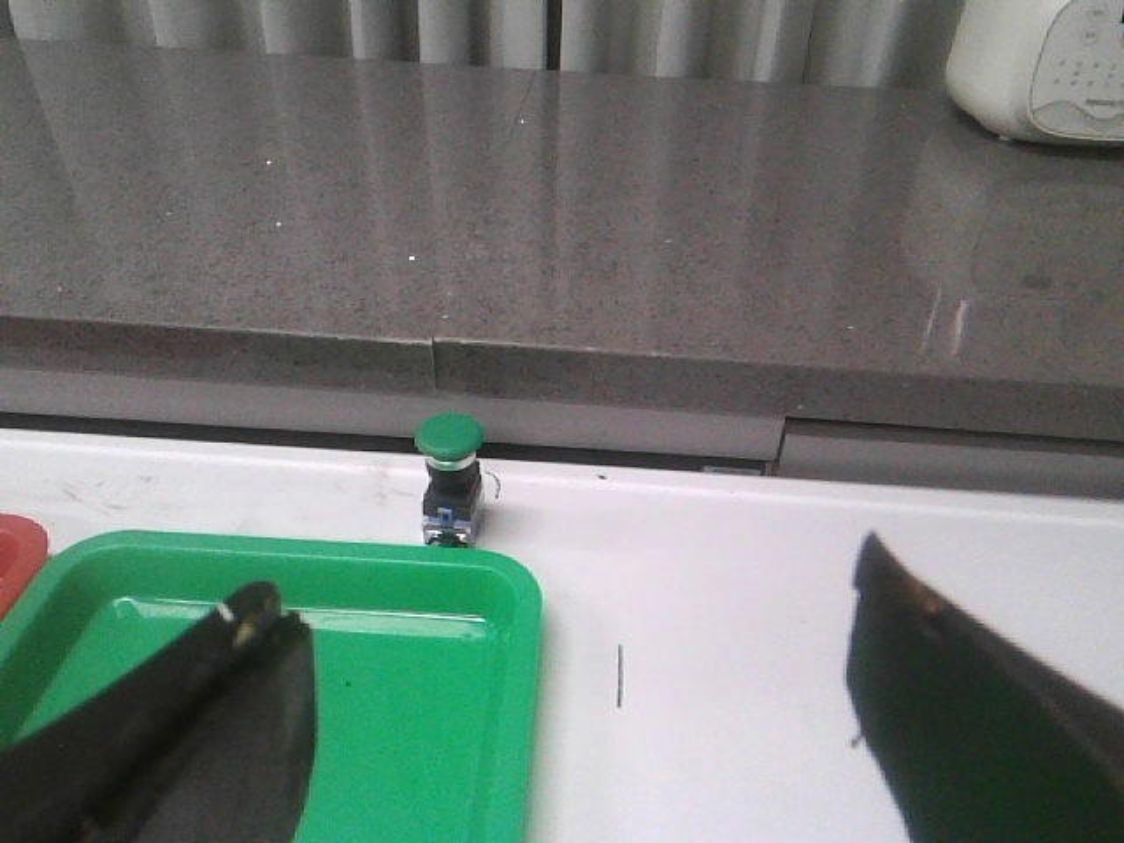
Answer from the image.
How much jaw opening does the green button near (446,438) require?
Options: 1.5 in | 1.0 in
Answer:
1.5 in
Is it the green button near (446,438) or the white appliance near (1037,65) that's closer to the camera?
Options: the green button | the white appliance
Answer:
the green button
